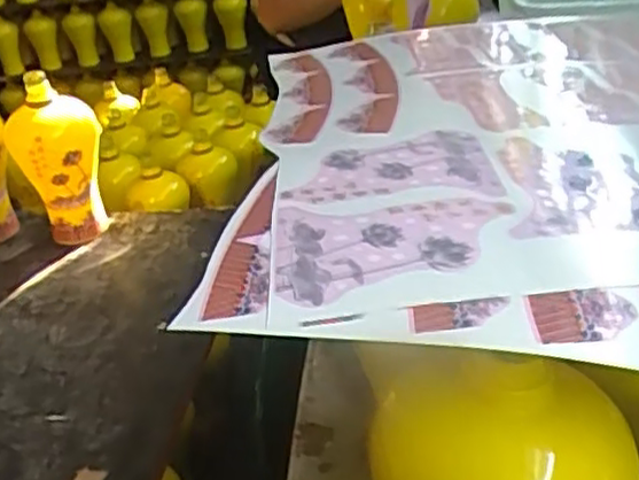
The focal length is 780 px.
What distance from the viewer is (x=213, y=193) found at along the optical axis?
1357mm

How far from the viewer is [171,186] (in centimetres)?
127.2

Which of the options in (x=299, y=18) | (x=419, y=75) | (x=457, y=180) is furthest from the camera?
(x=299, y=18)

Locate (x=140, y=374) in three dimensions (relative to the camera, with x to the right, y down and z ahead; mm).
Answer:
(-174, 131, 751)

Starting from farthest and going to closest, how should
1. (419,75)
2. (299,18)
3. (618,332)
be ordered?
(299,18)
(419,75)
(618,332)

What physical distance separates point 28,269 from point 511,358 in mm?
774

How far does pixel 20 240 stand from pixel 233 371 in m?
0.32

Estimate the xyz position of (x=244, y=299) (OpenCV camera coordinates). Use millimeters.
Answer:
(-33, 26, 344)

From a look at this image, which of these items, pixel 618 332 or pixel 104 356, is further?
pixel 104 356

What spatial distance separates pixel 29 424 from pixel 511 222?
520 millimetres

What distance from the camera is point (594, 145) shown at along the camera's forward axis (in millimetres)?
441

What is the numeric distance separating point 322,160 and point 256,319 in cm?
16.3

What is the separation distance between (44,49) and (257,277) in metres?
1.78

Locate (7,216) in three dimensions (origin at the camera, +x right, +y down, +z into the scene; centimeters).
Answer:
(-39.6, -3.0, 97.1)

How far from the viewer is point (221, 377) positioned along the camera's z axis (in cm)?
93.8

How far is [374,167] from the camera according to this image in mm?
441

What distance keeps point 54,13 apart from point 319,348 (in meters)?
1.50

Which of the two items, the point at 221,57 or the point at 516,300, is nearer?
the point at 516,300

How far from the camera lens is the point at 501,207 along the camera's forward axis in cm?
38.6

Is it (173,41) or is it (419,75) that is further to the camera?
(173,41)

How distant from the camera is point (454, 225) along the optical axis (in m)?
0.37

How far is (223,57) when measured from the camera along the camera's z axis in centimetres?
192.8

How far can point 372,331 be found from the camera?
30.9cm
